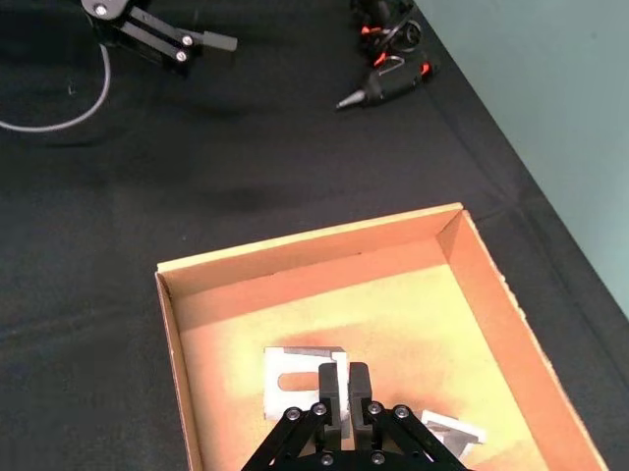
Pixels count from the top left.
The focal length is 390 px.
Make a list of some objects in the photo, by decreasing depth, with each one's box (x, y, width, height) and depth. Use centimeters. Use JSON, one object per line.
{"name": "cardboard box", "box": [156, 204, 450, 267], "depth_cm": 27.0}
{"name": "white plastic part", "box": [421, 410, 65, 50], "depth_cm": 20.4}

